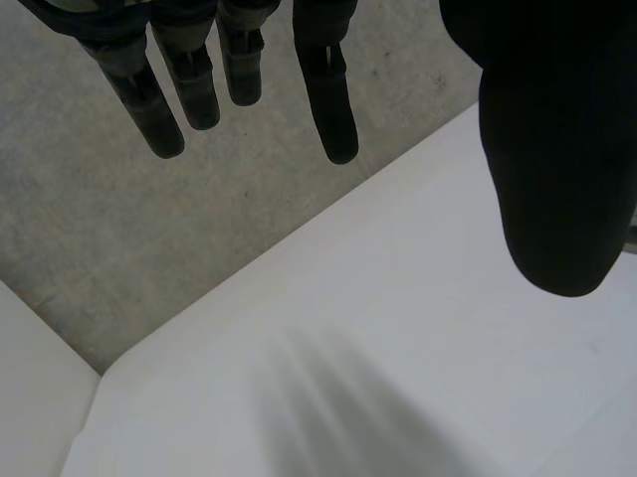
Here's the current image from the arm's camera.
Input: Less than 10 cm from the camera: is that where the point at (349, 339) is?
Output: No.
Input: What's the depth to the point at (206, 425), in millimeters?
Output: ~340 mm.
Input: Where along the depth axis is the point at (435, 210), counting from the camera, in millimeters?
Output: ~454 mm.
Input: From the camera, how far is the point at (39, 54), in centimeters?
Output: ~51.9 cm.
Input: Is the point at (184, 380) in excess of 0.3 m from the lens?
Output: Yes.
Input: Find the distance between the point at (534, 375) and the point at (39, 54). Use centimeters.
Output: ~66.6 cm.
